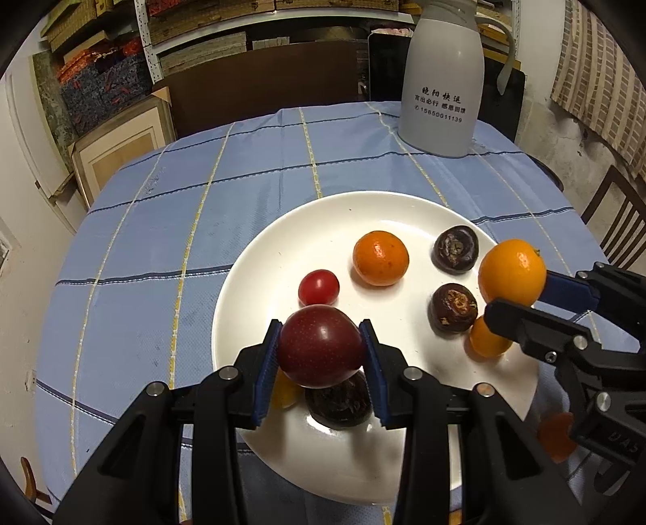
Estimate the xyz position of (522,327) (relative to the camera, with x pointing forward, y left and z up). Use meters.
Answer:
(0.075, -0.084, -0.026)

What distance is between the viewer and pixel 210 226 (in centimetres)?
27.3

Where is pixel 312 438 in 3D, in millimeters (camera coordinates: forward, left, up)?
(135, 5, -114)

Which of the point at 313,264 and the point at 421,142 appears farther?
the point at 421,142

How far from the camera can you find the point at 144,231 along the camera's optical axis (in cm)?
27.9

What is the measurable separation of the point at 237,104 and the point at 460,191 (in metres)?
0.98

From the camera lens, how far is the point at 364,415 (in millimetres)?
130

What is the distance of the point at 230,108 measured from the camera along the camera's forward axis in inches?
33.90

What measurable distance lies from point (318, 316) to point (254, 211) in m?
0.22

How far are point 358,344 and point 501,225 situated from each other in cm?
27.7

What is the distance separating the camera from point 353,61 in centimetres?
79.4

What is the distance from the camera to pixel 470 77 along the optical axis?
0.24 metres

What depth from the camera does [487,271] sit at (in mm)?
95

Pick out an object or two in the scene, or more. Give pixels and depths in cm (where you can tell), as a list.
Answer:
- cherry tomato (318,287): 17.7 cm
- white plate (307,226): 22.5 cm
- white thermos jug (442,81): 25.4 cm
- dark red plum (321,349): 9.0 cm
- tangerine (380,257): 17.8 cm
- wooden chair (618,218)

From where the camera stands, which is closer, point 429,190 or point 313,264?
point 313,264

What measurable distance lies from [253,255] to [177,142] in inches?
18.24

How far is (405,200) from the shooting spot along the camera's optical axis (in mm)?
229

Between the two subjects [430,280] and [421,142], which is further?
[421,142]
